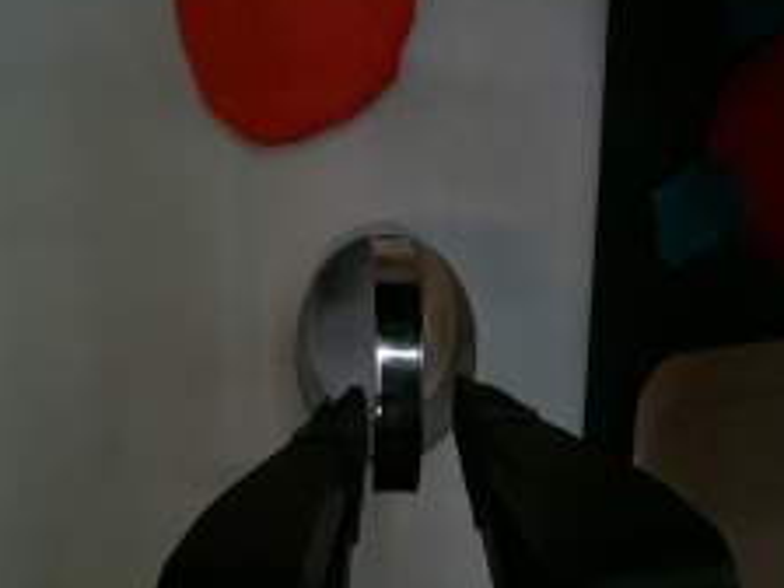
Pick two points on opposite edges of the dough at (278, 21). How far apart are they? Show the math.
Real size ≈ 7.6 cm
Edge pixels: (180, 21), (411, 21)
Size in pixels = 411 - 180 = 231 px
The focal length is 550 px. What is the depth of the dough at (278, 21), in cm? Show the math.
Depth = focal length · real size / size in pixels = 550 · 7.6 / 231 = 18.1 cm
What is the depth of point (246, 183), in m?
0.189
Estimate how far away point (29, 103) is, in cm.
18.3
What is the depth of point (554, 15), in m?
0.189
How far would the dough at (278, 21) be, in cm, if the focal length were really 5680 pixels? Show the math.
Depth = focal length · real size / size in pixels = 5680 · 7.6 / 231 = 186.9 cm
